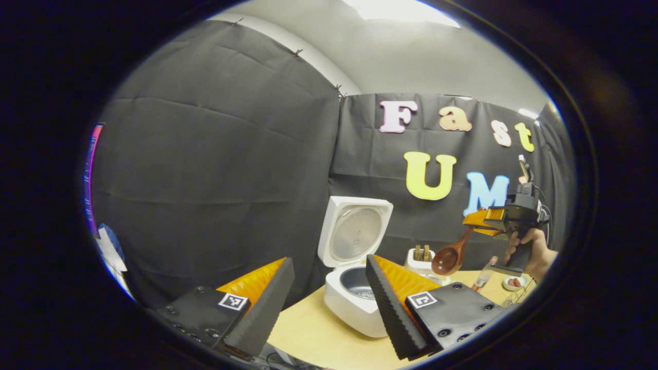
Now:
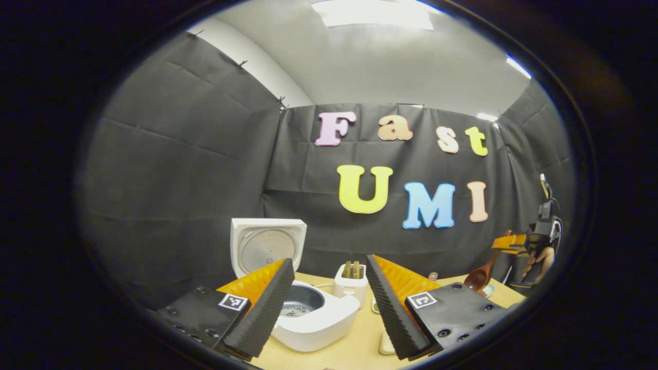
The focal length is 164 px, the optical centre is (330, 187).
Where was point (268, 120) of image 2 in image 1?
[329, 106]
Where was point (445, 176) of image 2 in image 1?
[501, 168]
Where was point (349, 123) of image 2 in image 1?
[412, 112]
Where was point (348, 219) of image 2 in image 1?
[414, 205]
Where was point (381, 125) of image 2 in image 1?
[441, 115]
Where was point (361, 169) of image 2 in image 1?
[427, 157]
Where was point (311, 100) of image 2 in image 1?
[361, 90]
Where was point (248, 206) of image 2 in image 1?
[316, 189]
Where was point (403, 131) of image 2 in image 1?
[463, 122]
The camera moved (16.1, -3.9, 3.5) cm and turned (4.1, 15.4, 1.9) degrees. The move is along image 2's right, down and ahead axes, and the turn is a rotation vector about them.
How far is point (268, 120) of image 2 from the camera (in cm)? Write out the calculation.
Same point in image 1: (329, 106)
Lens distortion: too large to triangulate
Estimated depth ≈ 118.5 cm
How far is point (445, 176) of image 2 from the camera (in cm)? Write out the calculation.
Same point in image 1: (501, 168)
Lens distortion: too large to triangulate
Estimated depth ≈ 86.4 cm
